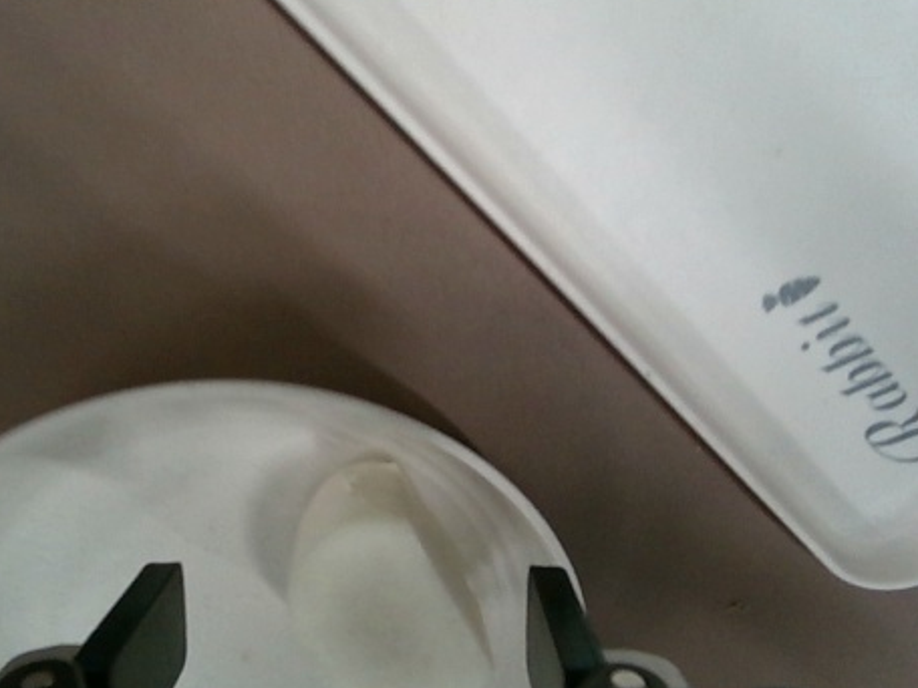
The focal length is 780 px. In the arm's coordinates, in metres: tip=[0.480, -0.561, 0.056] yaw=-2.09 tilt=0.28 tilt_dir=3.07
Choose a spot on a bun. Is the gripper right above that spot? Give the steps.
Bun: pixel (351, 626)
Spot straight below the gripper: (342, 513)
Error right in the image ~ 0.001 m
Error up in the image ~ -0.028 m
Image right, in the arm's axes = (cos(yaw), sin(yaw)) = (cos(-2.09), sin(-2.09)) = (-0.496, -0.868)
Image up, in the arm's axes = (-sin(yaw), cos(yaw)) = (0.868, -0.496)
Move = error right * image right + error up * image up = 0.001 * (-0.496, -0.868) + (-0.028) * (0.868, -0.496) = (-0.025, 0.013) m
Target = tip + move = (0.480, -0.561) + (-0.025, 0.013) = (0.455, -0.548) m
Distance to move = sqrt((-0.025)**2 + 0.013**2) = 0.028 m
Lined up (within 0.02 m)? 0.028 >= 0.02, so no
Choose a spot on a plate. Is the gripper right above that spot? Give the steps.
Plate: pixel (55, 544)
Spot straight below the gripper: (342, 513)
Error right in the image ~ -0.076 m
Error up in the image ~ -0.008 m
Image right, in the arm's axes = (cos(yaw), sin(yaw)) = (cos(-2.09), sin(-2.09)) = (-0.496, -0.868)
Image up, in the arm's axes = (-sin(yaw), cos(yaw)) = (0.868, -0.496)
Move = error right * image right + error up * image up = -0.076 * (-0.496, -0.868) + (-0.008) * (0.868, -0.496) = (0.031, 0.070) m
Target = tip + move = (0.480, -0.561) + (0.031, 0.070) = (0.511, -0.491) m
Distance to move = sqrt(0.031**2 + 0.070**2) = 0.077 m
Lined up (within 0.02 m)? 0.077 >= 0.02, so no
